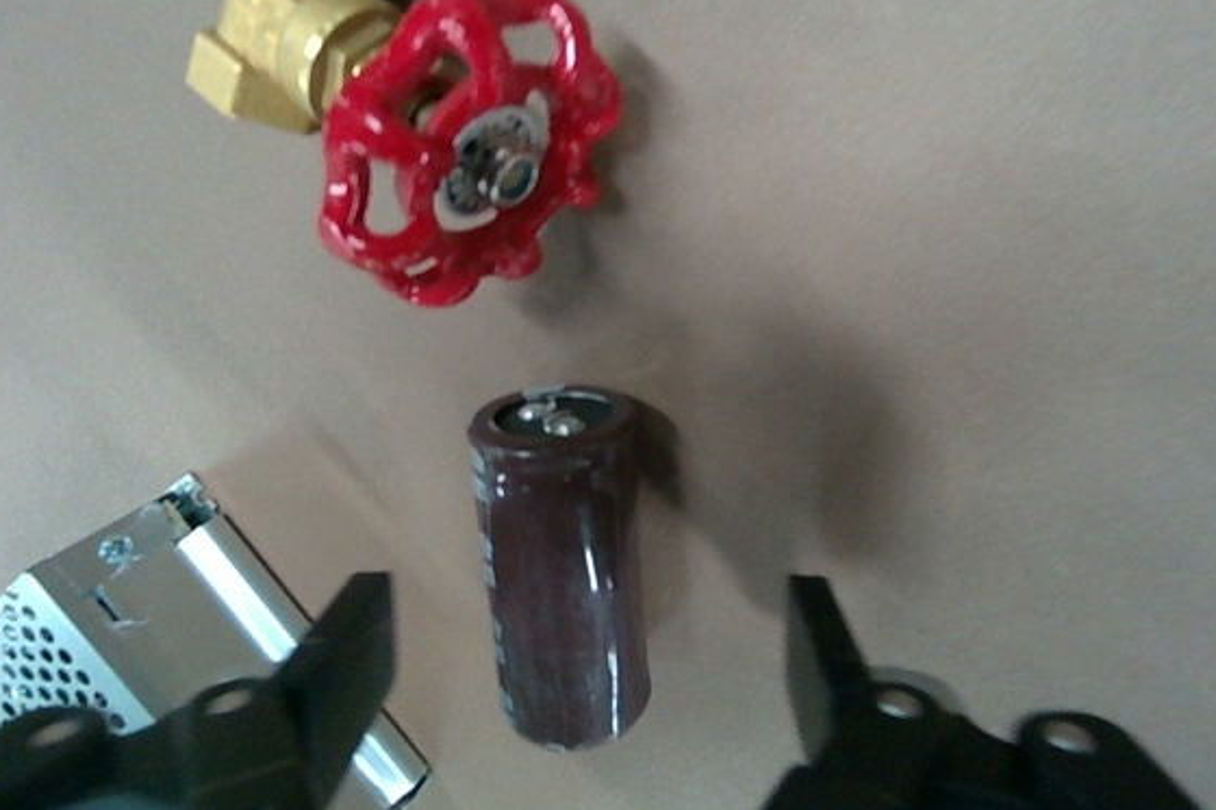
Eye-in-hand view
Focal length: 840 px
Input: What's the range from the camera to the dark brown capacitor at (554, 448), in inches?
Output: 5.6 inches
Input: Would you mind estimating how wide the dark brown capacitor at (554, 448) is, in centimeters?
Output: 2.7 centimeters
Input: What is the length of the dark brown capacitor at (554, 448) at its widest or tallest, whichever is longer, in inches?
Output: 2.6 inches
